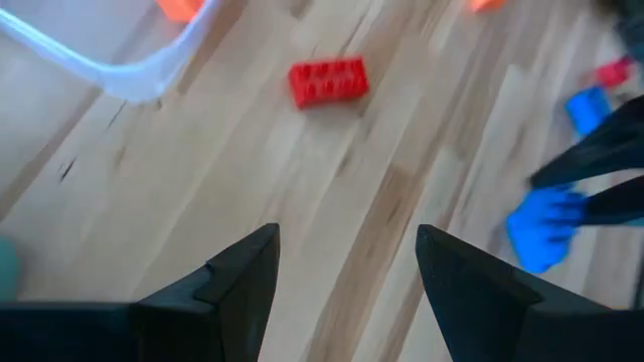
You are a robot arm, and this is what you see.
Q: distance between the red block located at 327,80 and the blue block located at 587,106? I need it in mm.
347
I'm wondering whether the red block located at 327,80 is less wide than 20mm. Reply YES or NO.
NO
